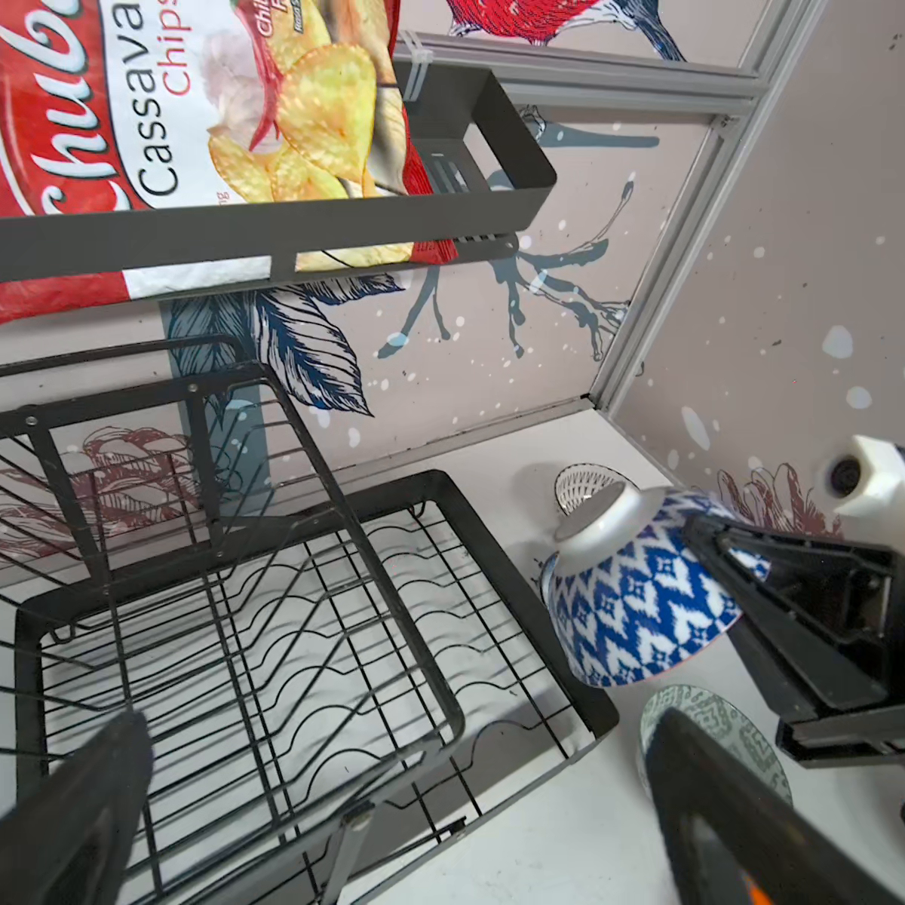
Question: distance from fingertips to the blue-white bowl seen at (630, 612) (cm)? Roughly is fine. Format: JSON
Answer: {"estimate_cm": 17}

